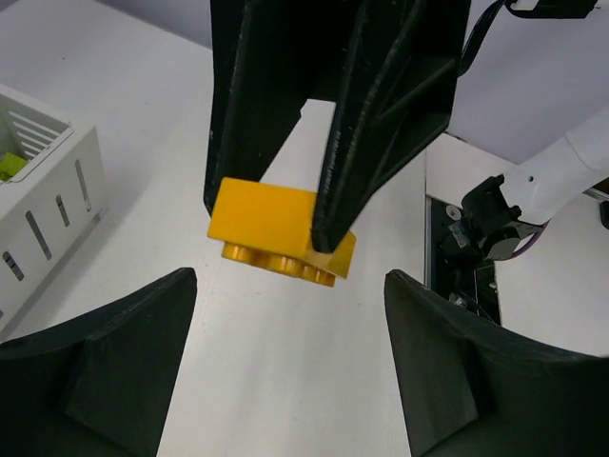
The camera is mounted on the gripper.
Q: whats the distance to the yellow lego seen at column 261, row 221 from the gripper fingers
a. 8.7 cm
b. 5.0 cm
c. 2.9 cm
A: b
